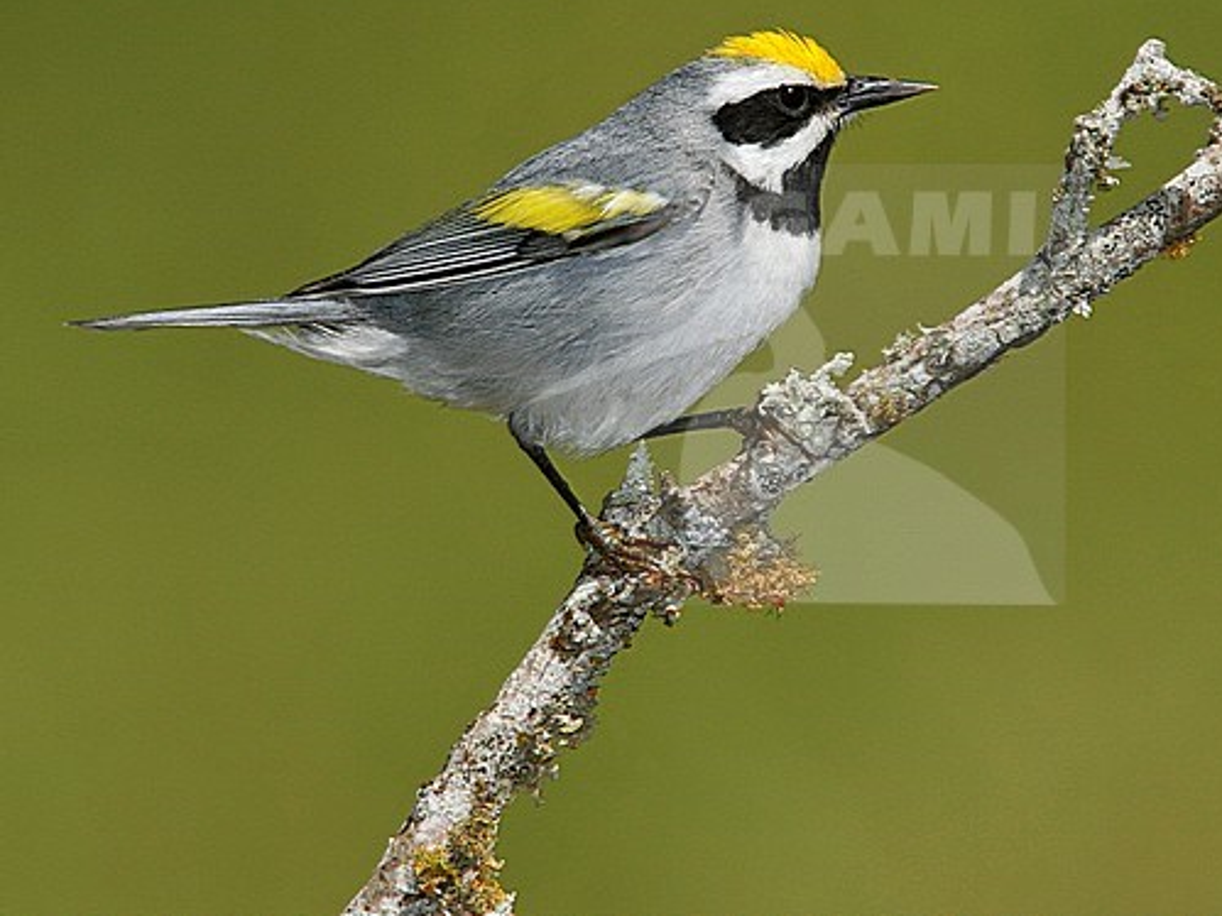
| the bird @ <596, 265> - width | 4.2 centimetres |
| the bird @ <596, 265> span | 12.2 centimetres |
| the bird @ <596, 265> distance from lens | 37.9 centimetres |
